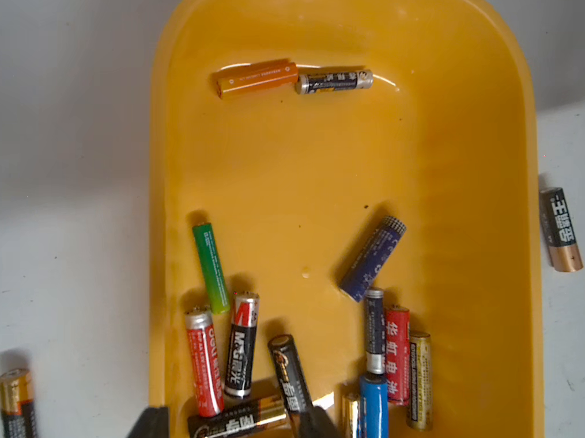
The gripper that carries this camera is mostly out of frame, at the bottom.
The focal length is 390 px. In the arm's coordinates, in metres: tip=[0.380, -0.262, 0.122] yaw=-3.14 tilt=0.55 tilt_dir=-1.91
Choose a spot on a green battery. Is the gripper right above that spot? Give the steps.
Green battery: pixel (204, 235)
Where the gripper would land: (196, 323)
Gap right in the image ~ 0.004 m
Gap up in the image ~ 0.040 m
Image right, in the arm's axes = (cos(yaw), sin(yaw)) = (cos(-3.14), sin(-3.14)) = (-1.000, -0.002)
Image up, in the arm's axes = (-sin(yaw), cos(yaw)) = (0.002, -1.000)
Move = gap right * image right + gap up * image up = 0.004 * (-1.000, -0.002) + 0.040 * (0.002, -1.000) = (-0.004, -0.040) m
Target = tip + move = (0.380, -0.262) + (-0.004, -0.040) = (0.376, -0.302) m
Distance to move = sqrt((-0.004)**2 + (-0.040)**2) = 0.040 m
Lined up (within 0.02 m)? 0.040 >= 0.02, so no
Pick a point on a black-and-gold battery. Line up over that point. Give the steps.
Black-and-gold battery: pixel (12, 384)
Where the gripper would land: (196, 323)
Gap right in the image ~ -0.083 m
Gap up in the image ~ -0.023 m
Image right, in the arm's axes = (cos(yaw), sin(yaw)) = (cos(-3.14), sin(-3.14)) = (-1.000, -0.002)
Image up, in the arm's axes = (-sin(yaw), cos(yaw)) = (0.002, -1.000)
Move = gap right * image right + gap up * image up = -0.083 * (-1.000, -0.002) + (-0.023) * (0.002, -1.000) = (0.083, 0.023) m
Target = tip + move = (0.380, -0.262) + (0.083, 0.023) = (0.463, -0.239) m
Distance to move = sqrt(0.083**2 + 0.023**2) = 0.086 m
Lined up already (within 0.02 m)? 0.086 >= 0.02, so no
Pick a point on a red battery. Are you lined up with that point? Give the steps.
Red battery: pixel (397, 316)
Where the gripper would land: (196, 323)
Gap right in the image ~ 0.108 m
Gap up in the image ~ -0.001 m
Image right, in the arm's axes = (cos(yaw), sin(yaw)) = (cos(-3.14), sin(-3.14)) = (-1.000, -0.002)
Image up, in the arm's axes = (-sin(yaw), cos(yaw)) = (0.002, -1.000)
Move = gap right * image right + gap up * image up = 0.108 * (-1.000, -0.002) + (-0.001) * (0.002, -1.000) = (-0.108, 0.001) m
Target = tip + move = (0.380, -0.262) + (-0.108, 0.001) = (0.272, -0.261) m
Distance to move = sqrt((-0.108)**2 + 0.001**2) = 0.108 m
Lined up (within 0.02 m)? 0.108 >= 0.02, so no
